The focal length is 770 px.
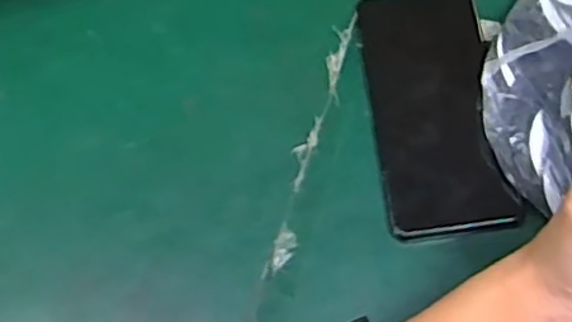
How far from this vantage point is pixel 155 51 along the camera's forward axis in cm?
48.3

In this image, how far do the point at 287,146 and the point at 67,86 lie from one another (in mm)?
140

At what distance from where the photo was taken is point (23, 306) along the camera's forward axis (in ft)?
1.399

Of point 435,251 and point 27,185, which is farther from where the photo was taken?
point 27,185

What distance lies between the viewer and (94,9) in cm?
49.9

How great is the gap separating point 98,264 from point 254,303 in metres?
0.087

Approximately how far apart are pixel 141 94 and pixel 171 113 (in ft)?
0.077

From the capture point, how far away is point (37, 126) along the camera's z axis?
47.2cm

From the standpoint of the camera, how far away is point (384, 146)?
1.405 feet

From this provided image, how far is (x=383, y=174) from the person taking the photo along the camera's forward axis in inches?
16.84

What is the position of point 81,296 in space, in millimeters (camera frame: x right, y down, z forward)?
(-104, 69, 424)

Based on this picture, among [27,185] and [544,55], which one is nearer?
[544,55]

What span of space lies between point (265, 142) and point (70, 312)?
5.25 inches

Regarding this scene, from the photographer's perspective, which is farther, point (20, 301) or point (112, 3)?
point (112, 3)

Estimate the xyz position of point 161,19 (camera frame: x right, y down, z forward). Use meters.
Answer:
(-0.077, -0.089, 0.490)

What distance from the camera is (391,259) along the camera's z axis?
1.354 ft

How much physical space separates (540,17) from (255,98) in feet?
0.575

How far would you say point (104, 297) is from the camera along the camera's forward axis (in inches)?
16.62

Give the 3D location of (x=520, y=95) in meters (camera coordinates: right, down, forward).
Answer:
(0.128, -0.035, 0.408)

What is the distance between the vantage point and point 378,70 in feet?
1.453
